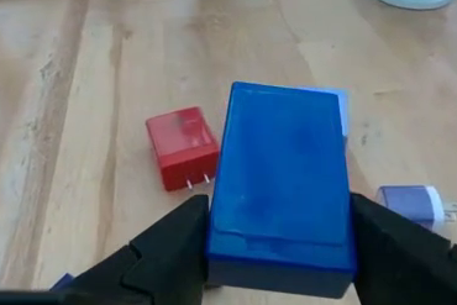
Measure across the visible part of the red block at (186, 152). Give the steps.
True span ≈ 6.0 cm
Edge pixels: (174, 111), (196, 184)
Span in the image = √((196 − 174)² + (184 − 111)²) = 76 px
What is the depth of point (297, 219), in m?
0.091
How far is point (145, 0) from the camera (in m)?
0.503
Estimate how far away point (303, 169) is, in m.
0.100
